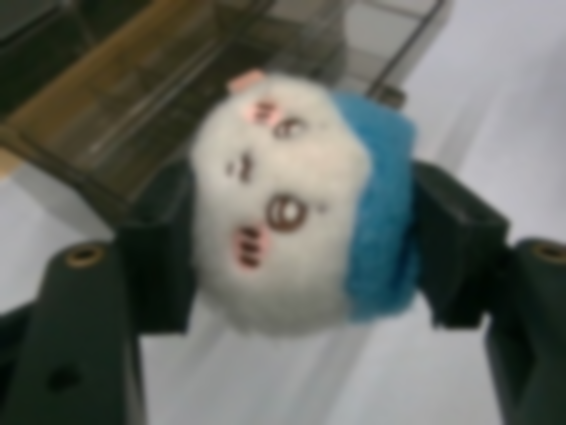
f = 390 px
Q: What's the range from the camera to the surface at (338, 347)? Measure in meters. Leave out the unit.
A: 0.206
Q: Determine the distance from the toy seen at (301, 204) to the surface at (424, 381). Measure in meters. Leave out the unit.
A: 0.160
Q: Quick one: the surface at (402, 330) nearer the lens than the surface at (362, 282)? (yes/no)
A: No
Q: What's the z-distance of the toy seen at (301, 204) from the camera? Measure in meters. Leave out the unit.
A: 0.076
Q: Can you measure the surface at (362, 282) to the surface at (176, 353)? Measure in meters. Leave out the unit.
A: 0.168
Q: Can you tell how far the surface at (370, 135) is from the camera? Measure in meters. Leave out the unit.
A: 0.081
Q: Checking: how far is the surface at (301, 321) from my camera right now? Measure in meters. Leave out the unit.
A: 0.084
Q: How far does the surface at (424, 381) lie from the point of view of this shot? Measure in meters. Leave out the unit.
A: 0.193
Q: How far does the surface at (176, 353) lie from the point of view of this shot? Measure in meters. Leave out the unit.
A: 0.214
